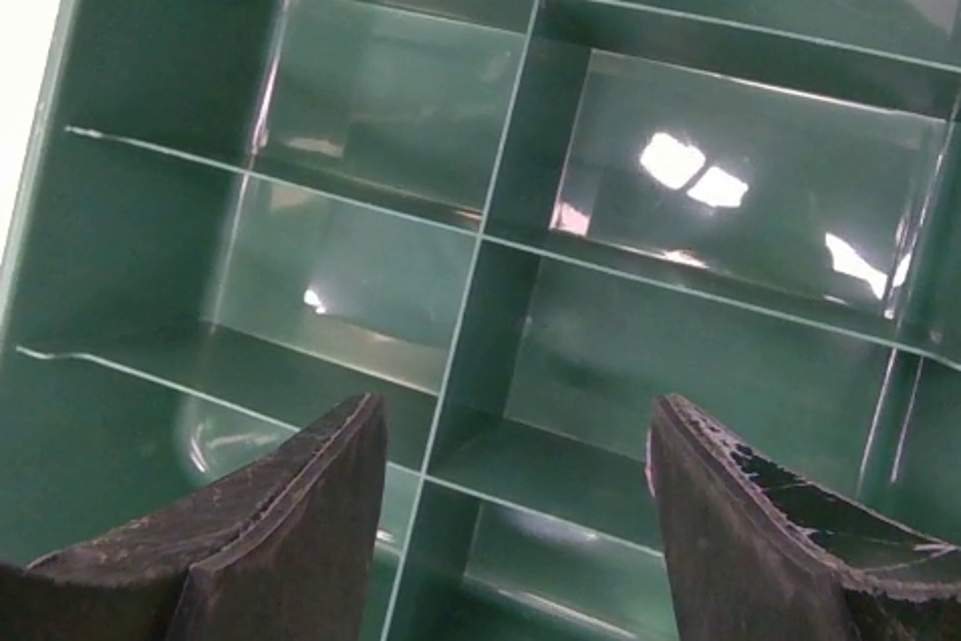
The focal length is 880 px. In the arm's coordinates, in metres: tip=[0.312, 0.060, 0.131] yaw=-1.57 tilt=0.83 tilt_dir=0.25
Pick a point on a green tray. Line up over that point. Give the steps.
Green tray: at (585, 63)
Spot straight below the gripper: (619, 336)
Error right in the image ≈ -0.009 m
Error up in the image ≈ 0.082 m
Image right, in the arm's axes = (cos(yaw), sin(yaw)) = (cos(-1.57), sin(-1.57)) = (0.001, -1.000)
Image up, in the arm's axes = (-sin(yaw), cos(yaw)) = (1.000, 0.001)
Move = error right × image right + error up × image up = -0.009 × (0.001, -1.000) + 0.082 × (1.000, 0.001) = (0.082, 0.009) m
Target = tip + move = (0.312, 0.060) + (0.082, 0.009) = (0.394, 0.069) m
Distance to move = √(0.082² + 0.009²) = 0.082 m
Lined up before moving (within 0.02 m)? 0.082 ≥ 0.02, so no
